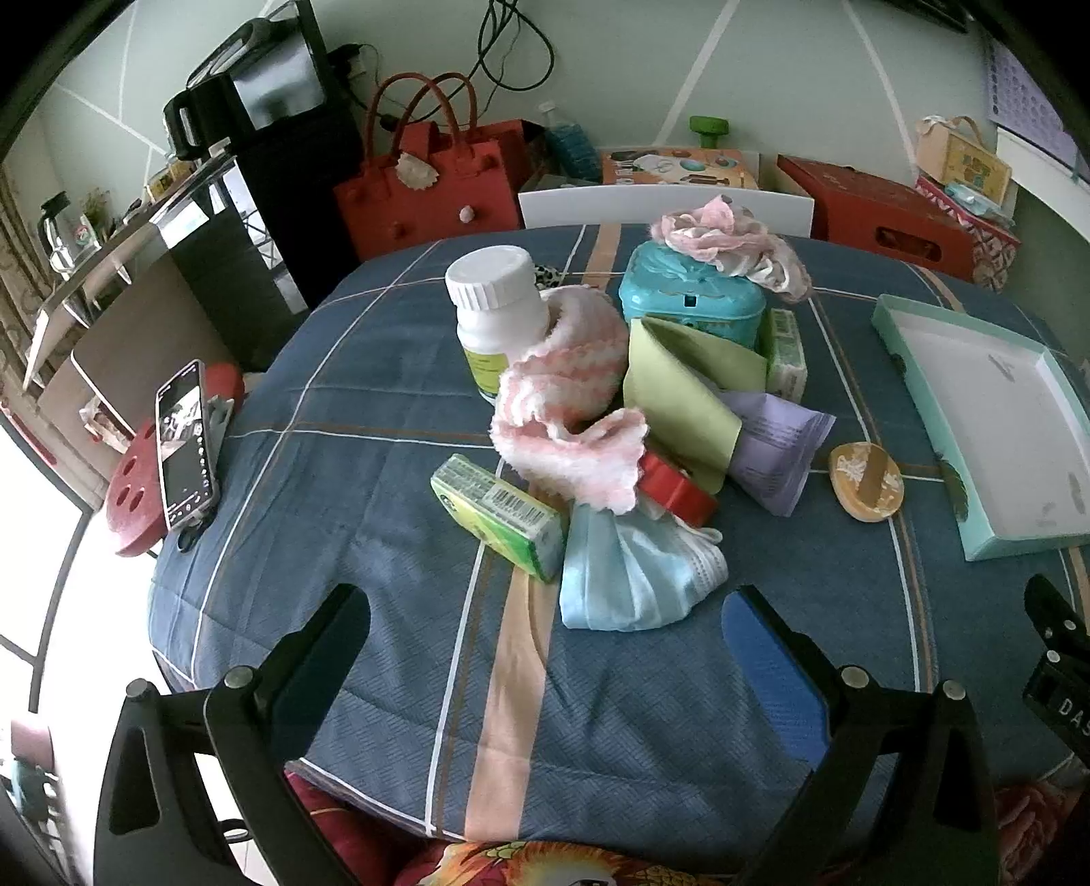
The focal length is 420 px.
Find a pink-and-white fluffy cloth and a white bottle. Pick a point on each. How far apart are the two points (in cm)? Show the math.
Pink-and-white fluffy cloth: at (569, 409), depth ≈ 20.7 cm
White bottle: at (501, 307), depth ≈ 22.2 cm
Offset in the image plane ≈ 7.1 cm
Depth offset = 22.2 − 20.7 = 1.5 cm
Straight-line distance = √(offset in the image plane² + depth offset²) = √(7.1² + 1.5²) = 7.3 cm
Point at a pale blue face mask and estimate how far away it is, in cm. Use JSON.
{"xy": [630, 579], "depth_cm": 18.1}
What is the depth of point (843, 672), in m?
0.060
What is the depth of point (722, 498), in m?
0.217
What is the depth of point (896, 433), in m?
0.211
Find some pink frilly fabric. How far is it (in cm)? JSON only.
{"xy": [722, 238], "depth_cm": 17.3}
